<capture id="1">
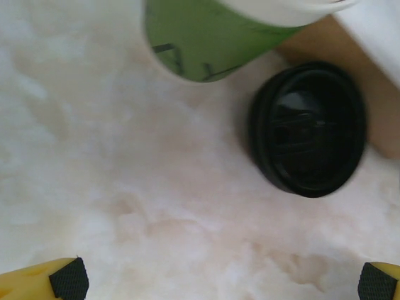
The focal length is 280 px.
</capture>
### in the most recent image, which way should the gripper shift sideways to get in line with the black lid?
right

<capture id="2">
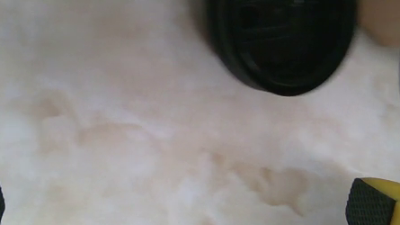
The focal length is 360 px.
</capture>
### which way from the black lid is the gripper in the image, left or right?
left

